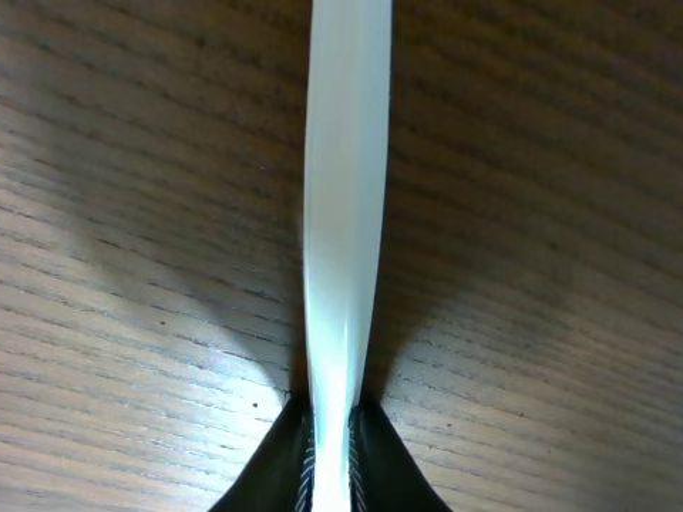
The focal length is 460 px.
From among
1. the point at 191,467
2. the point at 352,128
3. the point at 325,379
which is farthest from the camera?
the point at 191,467

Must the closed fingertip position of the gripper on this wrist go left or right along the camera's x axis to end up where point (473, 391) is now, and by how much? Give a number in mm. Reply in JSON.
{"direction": "right", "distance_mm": 30}

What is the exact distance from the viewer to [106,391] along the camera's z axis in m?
0.091

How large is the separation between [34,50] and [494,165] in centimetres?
6.2

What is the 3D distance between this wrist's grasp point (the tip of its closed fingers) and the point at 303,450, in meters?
0.018

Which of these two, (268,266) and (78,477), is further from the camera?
(78,477)

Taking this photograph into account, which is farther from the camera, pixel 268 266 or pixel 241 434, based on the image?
pixel 241 434

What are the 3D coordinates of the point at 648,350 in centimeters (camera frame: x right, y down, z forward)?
(5.7, 1.8, 8.7)

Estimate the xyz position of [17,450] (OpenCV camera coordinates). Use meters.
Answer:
(-0.073, 0.044, 0.101)

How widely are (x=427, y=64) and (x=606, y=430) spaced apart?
8.8cm

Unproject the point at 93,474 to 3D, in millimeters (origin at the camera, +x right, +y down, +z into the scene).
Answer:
(-59, 52, 107)

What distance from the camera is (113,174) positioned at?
0.065 metres

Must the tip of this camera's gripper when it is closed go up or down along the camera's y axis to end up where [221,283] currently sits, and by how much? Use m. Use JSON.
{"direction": "up", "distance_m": 0.029}

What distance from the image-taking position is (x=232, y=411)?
9.5 centimetres

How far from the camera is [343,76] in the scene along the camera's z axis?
0.057 m

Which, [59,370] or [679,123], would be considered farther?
[59,370]

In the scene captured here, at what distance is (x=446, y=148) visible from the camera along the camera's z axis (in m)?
0.064

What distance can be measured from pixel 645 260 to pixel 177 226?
0.075 m

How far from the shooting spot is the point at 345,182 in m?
0.065

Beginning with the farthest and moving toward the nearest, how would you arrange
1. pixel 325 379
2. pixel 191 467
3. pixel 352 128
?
pixel 191 467 > pixel 325 379 > pixel 352 128

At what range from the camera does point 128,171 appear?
65 millimetres

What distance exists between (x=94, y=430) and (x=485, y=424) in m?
0.084

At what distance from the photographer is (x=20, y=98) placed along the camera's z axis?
5.9 cm

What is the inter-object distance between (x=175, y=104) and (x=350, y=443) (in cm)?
6.8

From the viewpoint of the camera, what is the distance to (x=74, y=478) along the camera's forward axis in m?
0.107

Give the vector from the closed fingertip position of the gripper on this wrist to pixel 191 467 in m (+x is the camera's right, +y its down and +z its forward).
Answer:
(-0.031, 0.015, 0.010)

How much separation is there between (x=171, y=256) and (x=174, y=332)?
0.054 ft
